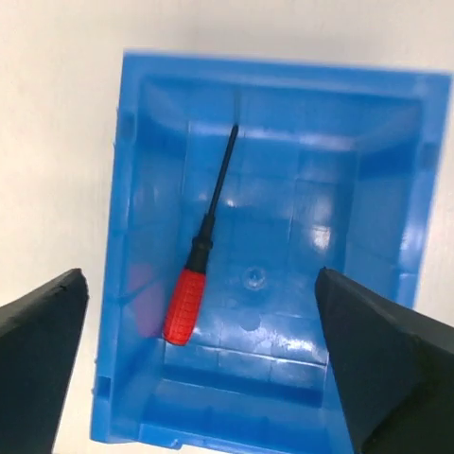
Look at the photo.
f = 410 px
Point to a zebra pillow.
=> Not found.
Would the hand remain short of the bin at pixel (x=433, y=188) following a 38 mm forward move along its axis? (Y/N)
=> Y.
